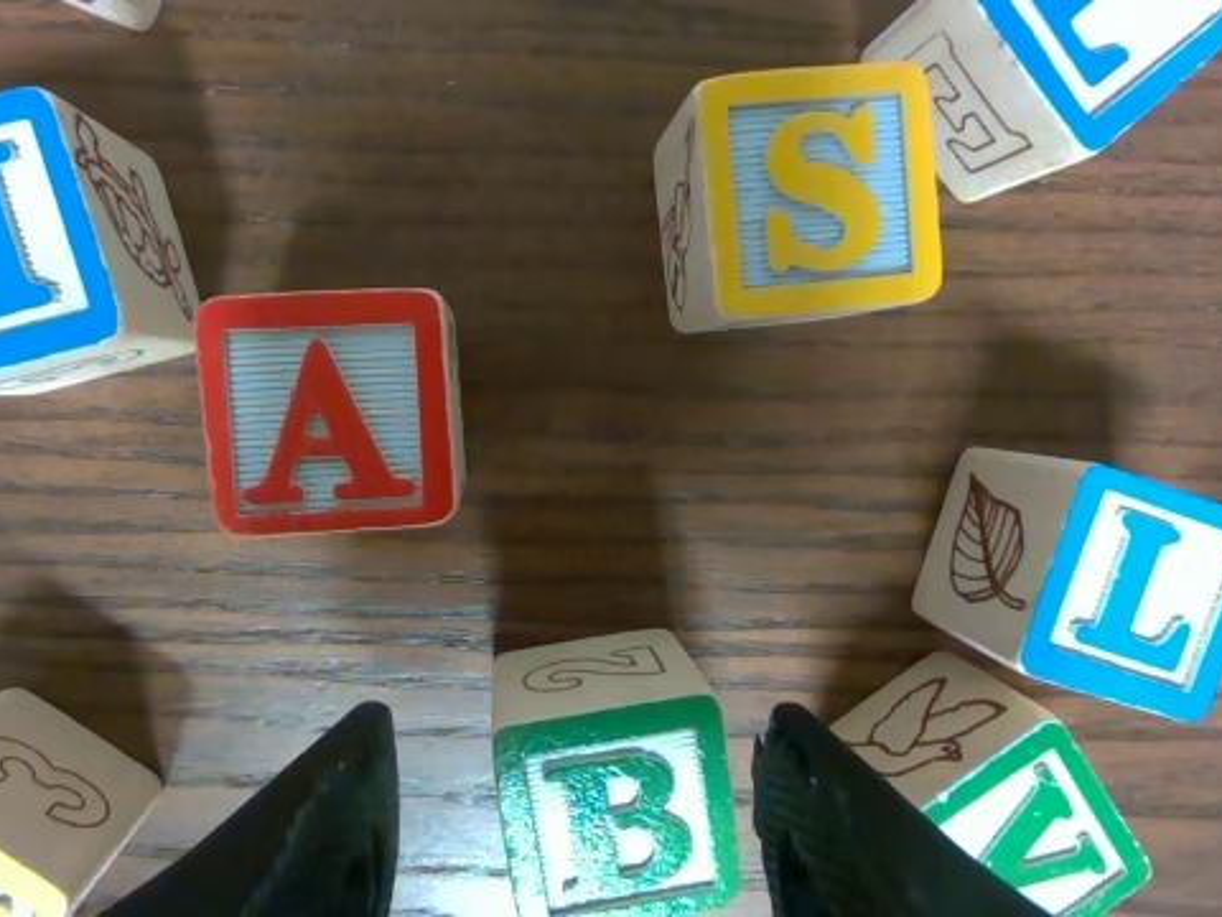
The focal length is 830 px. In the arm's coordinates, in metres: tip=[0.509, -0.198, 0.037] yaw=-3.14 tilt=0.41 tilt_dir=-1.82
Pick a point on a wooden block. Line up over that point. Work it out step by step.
Wooden block: at (607, 722)
Spot straight below the gripper: (553, 715)
Offset right in the picture ≈ 0.006 m
Offset up in the picture ≈ -0.001 m
Picture right, in the arm's axes = (cos(yaw), sin(yaw)) = (cos(-3.14), sin(-3.14)) = (-1.000, -0.002)
Picture up, in the arm's axes = (-sin(yaw), cos(yaw)) = (0.002, -1.000)
Move = offset right × picture right + offset up × picture up = 0.006 × (-1.000, -0.002) + (-0.001) × (0.002, -1.000) = (-0.006, 0.001) m
New position = tip + move = (0.509, -0.198) + (-0.006, 0.001) = (0.503, -0.197) m
Length of the move = √((-0.006)² + 0.001²) = 0.006 m
Lined up before the move (within 0.02 m)? 0.006 < 0.02, so yes
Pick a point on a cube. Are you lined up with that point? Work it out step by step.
Cube: at (795, 151)
Spot straight below the gripper: (553, 715)
Offset right in the picture ≈ 0.028 m
Offset up in the picture ≈ 0.072 m
Picture right, in the arm's axes = (cos(yaw), sin(yaw)) = (cos(-3.14), sin(-3.14)) = (-1.000, -0.002)
Picture up, in the arm's axes = (-sin(yaw), cos(yaw)) = (0.002, -1.000)
Move = offset right × picture right + offset up × picture up = 0.028 × (-1.000, -0.002) + 0.072 × (0.002, -1.000) = (-0.028, -0.072) m
New position = tip + move = (0.509, -0.198) + (-0.028, -0.072) = (0.481, -0.270) m
Length of the move = √((-0.028)² + (-0.072)²) = 0.077 m
Lined up (within 0.02 m)? 0.077 ≥ 0.02, so no
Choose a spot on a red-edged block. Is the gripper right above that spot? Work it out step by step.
Red-edged block: at (324, 365)
Spot straight below the gripper: (553, 715)
Offset right in the picture ≈ -0.029 m
Offset up in the picture ≈ 0.044 m
Picture right, in the arm's axes = (cos(yaw), sin(yaw)) = (cos(-3.14), sin(-3.14)) = (-1.000, -0.002)
Picture up, in the arm's axes = (-sin(yaw), cos(yaw)) = (0.002, -1.000)
Move = offset right × picture right + offset up × picture up = -0.029 × (-1.000, -0.002) + 0.044 × (0.002, -1.000) = (0.029, -0.044) m
New position = tip + move = (0.509, -0.198) + (0.029, -0.044) = (0.538, -0.242) m
Length of the move = √(0.029² + (-0.044)²) = 0.053 m
Lined up (within 0.02 m)? 0.053 ≥ 0.02, so no
